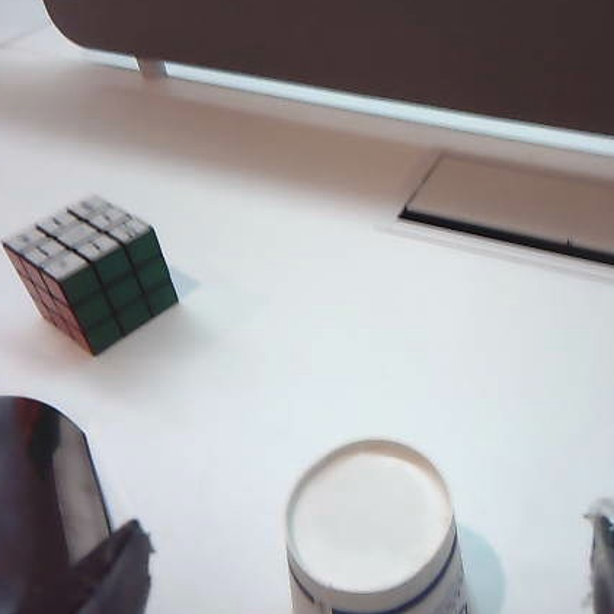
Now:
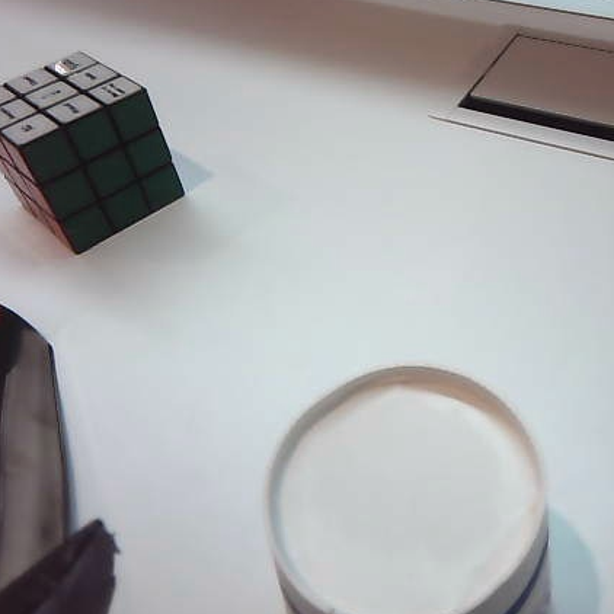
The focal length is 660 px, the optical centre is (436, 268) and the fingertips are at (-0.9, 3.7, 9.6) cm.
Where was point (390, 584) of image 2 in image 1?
[362, 568]
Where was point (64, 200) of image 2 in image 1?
[88, 315]
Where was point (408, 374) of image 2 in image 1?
[367, 445]
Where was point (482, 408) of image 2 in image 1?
[414, 463]
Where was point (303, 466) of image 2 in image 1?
[306, 504]
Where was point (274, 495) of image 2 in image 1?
[290, 522]
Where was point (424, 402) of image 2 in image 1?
[378, 461]
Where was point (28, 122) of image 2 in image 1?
[62, 259]
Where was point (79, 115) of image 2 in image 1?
[102, 252]
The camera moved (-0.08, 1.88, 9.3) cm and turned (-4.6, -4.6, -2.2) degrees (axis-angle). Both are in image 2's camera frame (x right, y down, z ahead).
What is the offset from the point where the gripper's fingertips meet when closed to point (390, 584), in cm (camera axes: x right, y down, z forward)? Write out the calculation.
In image 1: (362, 568)
Lens distortion: small
Without the rotation = (362, 568) rotated by (4.6, 4.6, 2.2) degrees = (407, 503)
Parallax in y = 503 - 584 = -81 px
Pixels from centre = 503 - 268 = 235 px
Depth = (focal length · move down - pixels from centre · move ahead) / parallax = (660 · 1.88 - 235 · 9.3) / (-81) = (1240.8 - 2185.5) / (-81) = -944.7 / (-81) = 11.7 cm
Right of the camera = (x - centre x) · depth / focal length = (390 - 436) · 11.7 / 660 = -0.8 cm
Down from the camera = (y - centre y) · depth / focal length = (584 - 268) · 11.7 / 660 = 5.6 cm
From the fingertips = (right, down, depth) - fingertips = (-0.8, 5.6, 11.7) - (-0.9, 3.7, 9.6) = (0.1, 1.9, 2.1) cm
Between the fingers? no
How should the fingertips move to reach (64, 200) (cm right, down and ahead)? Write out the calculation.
In image 1: (88, 315)
Lens distortion: small
Without the rotation = (88, 315) rotated by (4.6, 4.6, 2.2) degrees = (153, 249)
Parallax in x = 153 - 64 = 89 px
Pixels from centre = 153 - 436 = -283 px
Depth = (focal length · move right - pixels from centre · move ahead) / parallax = (660 · (-0.08) - (-283) · 9.3) / 89 = (-52.8 - (-2631.9)) / 89 = 2579.1 / 89 = 29.0 cm
Right of the camera = (x - centre x) · depth / focal length = (64 - 436) · 29.0 / 660 = -16.3 cm
Down from the camera = (y - centre y) · depth / focal length = (200 - 268) · 29.0 / 660 = -3.0 cm
From the fingertips = (right, down, depth) - fingertips = (-16.3, -3.0, 29.0) - (-0.9, 3.7, 9.6) = (-15.4, -6.7, 19.4) cm
Between the fingers? no
